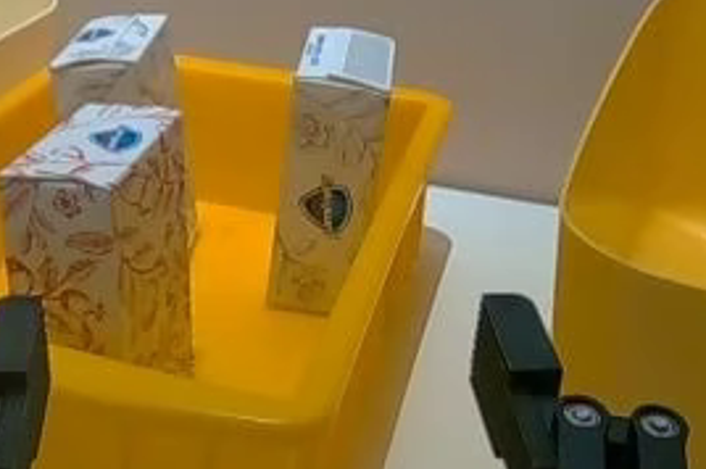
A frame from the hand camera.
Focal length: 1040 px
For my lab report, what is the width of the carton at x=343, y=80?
3.4 centimetres
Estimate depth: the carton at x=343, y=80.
36.9 centimetres
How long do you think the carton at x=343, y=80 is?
11.1 centimetres
